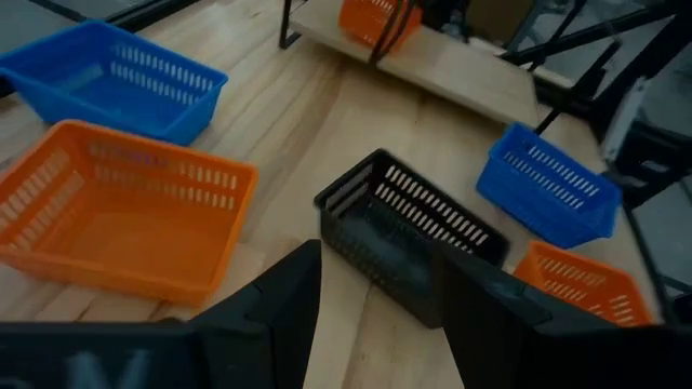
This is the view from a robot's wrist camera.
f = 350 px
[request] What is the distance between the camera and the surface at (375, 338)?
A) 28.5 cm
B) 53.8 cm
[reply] A
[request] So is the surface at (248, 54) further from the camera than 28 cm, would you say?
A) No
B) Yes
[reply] B
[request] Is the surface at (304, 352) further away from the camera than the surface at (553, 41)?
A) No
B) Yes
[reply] A
